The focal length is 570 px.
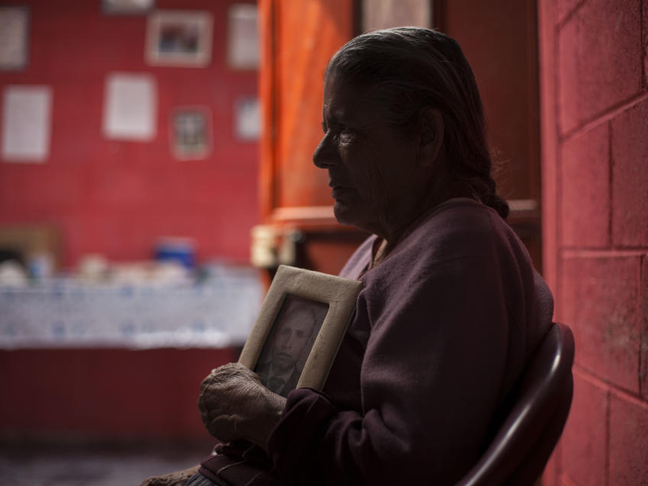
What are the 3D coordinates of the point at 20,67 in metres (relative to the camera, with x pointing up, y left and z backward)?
(1.16, 2.01, -3.83)

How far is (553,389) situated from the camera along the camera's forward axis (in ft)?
2.44

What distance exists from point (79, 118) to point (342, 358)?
11.8 ft

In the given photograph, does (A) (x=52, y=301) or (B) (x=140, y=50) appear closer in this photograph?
(A) (x=52, y=301)

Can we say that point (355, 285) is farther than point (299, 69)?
No

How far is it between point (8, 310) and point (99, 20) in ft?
6.49

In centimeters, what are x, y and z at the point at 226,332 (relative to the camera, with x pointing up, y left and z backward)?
(-50, 55, -321)

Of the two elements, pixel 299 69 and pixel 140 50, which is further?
pixel 140 50

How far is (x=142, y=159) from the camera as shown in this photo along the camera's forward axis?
3858 millimetres

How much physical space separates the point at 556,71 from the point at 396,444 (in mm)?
1252

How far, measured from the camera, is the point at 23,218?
12.5 feet

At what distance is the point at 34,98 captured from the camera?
3.84 m

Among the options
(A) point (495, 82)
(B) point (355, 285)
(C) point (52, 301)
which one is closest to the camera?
(B) point (355, 285)

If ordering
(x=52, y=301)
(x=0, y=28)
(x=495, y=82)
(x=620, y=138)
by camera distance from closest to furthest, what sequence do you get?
(x=620, y=138) → (x=495, y=82) → (x=52, y=301) → (x=0, y=28)

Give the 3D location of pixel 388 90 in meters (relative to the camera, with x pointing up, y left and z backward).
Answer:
(0.22, -0.09, -0.83)

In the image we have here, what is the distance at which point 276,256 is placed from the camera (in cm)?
211

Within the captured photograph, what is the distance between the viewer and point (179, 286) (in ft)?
10.5

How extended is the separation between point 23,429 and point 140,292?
52.7 inches

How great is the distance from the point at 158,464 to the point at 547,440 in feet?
9.54

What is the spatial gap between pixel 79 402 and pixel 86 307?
2.82 feet

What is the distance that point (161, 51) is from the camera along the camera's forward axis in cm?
384

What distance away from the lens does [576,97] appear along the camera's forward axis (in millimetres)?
1393

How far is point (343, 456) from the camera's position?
734mm
